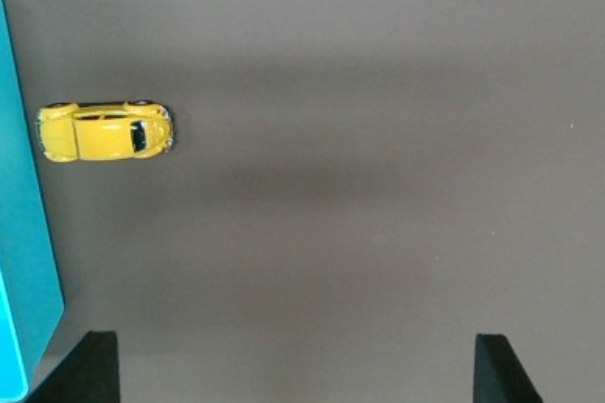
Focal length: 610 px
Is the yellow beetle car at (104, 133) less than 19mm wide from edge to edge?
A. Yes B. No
B.
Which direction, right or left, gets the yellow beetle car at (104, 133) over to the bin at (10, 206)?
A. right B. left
B.
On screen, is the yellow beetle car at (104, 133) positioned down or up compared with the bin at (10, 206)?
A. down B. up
B.
